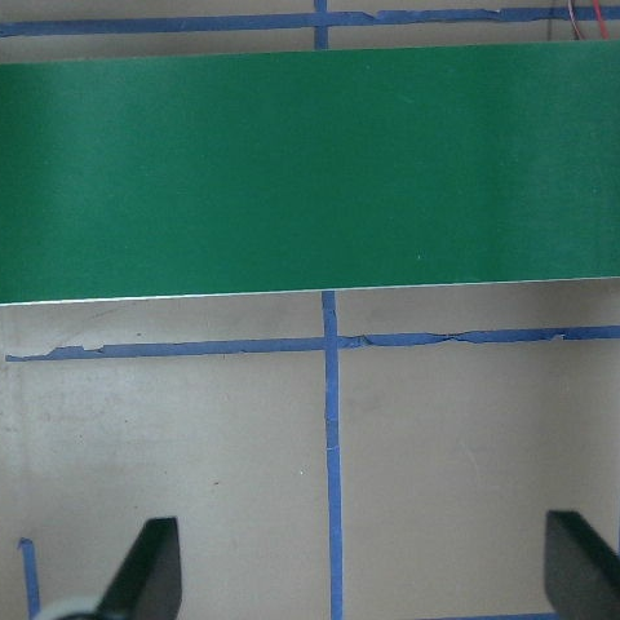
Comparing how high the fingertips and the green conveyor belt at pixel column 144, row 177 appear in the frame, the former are lower.
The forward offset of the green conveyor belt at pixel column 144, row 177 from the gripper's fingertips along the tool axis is 9.3 in.
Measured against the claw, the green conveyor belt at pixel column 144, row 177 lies left.
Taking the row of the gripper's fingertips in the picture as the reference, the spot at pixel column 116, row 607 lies below it.
